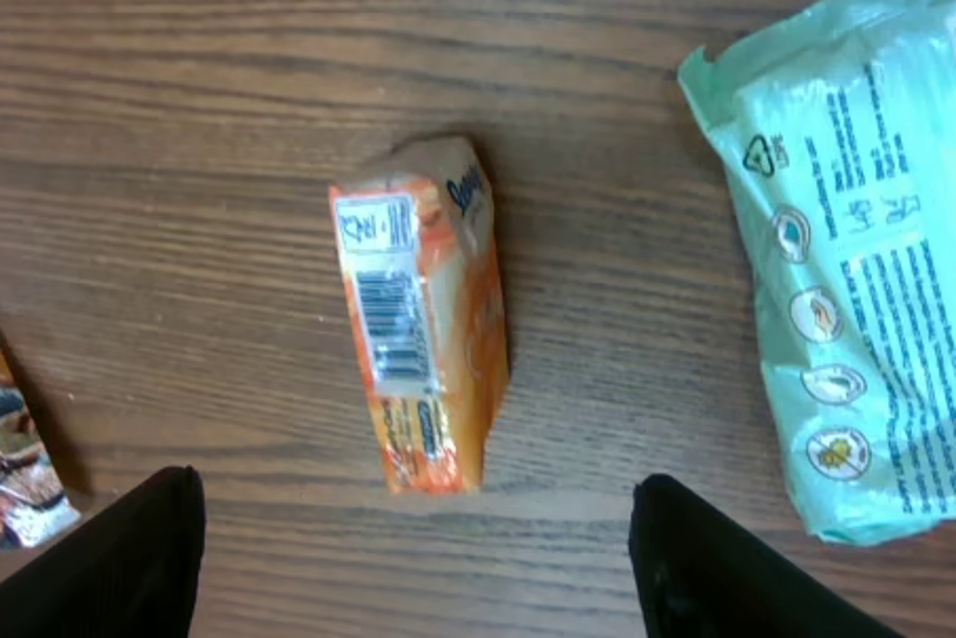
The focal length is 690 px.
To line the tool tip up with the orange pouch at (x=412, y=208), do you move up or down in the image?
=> Up
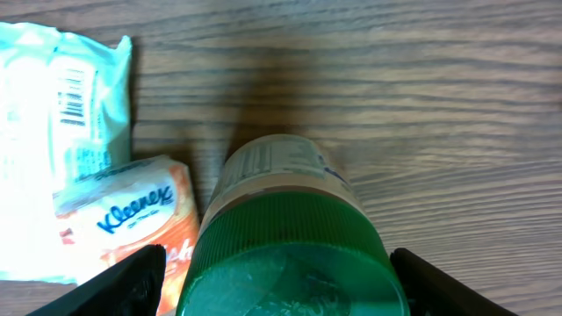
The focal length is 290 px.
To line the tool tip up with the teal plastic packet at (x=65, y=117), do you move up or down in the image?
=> Up
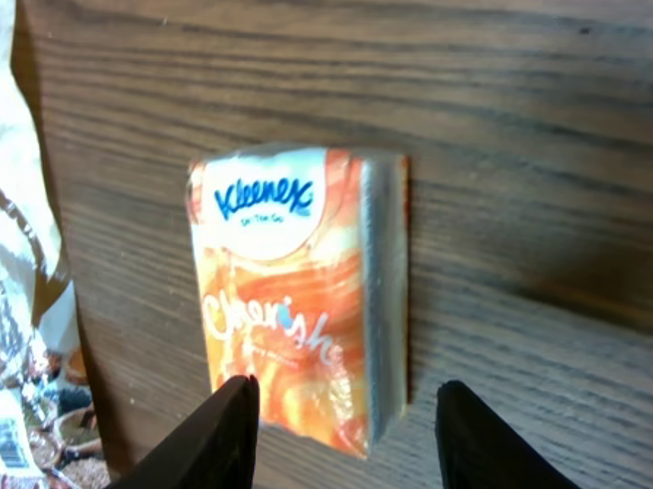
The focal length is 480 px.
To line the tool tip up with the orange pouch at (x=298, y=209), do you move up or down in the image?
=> Up
